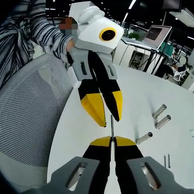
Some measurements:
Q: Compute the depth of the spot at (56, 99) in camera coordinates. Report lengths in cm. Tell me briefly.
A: Along the camera's viewing axis, the spot at (56, 99) is 25.3 cm out.
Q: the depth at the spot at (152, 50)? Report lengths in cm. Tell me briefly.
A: The camera sees the spot at (152, 50) at a depth of 42.8 cm.
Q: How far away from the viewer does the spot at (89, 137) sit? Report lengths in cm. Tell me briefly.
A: Along the camera's viewing axis, the spot at (89, 137) is 19.9 cm out.
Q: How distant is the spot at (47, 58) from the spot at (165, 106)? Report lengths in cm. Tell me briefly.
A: The distance from the spot at (165, 106) to the spot at (47, 58) is 41.1 cm.
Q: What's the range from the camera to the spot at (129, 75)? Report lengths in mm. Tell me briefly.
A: From the viewpoint of this photo, the spot at (129, 75) is 432 mm away.
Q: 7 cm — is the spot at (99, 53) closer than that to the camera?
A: nope
